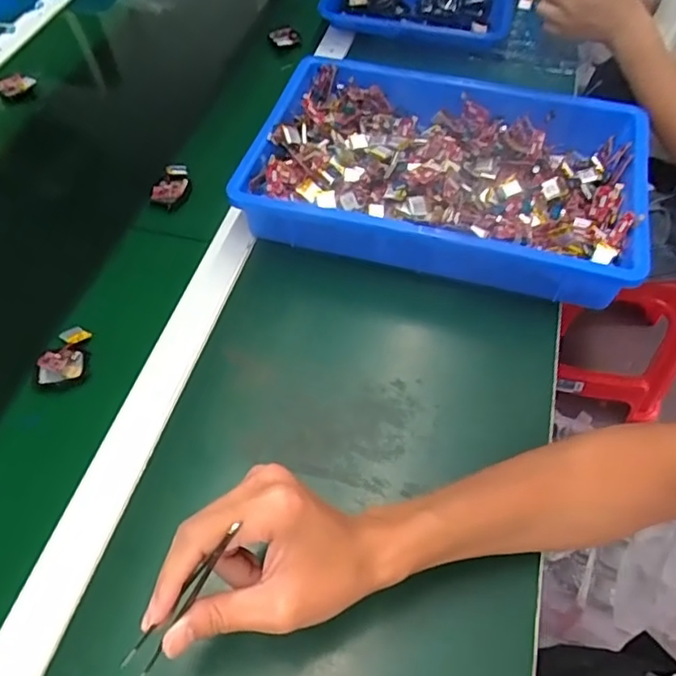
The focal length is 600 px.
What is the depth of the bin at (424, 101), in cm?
61.2
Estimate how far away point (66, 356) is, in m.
0.515
